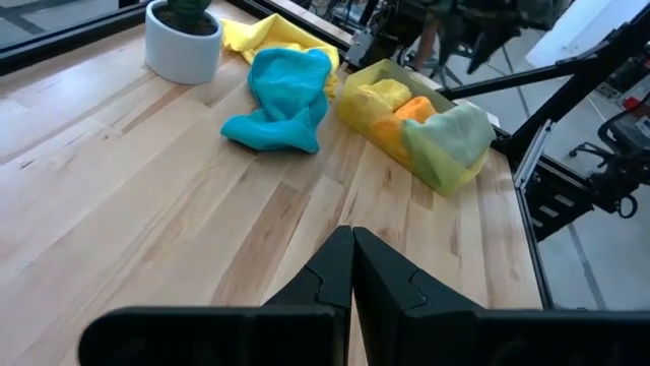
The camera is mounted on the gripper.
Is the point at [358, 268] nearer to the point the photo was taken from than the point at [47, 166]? yes
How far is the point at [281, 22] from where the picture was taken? roughly 62 cm
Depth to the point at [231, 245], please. roughly 34 cm
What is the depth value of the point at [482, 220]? roughly 55 cm
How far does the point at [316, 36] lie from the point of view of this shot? roughly 76 cm
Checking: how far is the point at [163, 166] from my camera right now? roughly 37 cm
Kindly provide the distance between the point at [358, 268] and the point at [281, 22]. roughly 63 cm
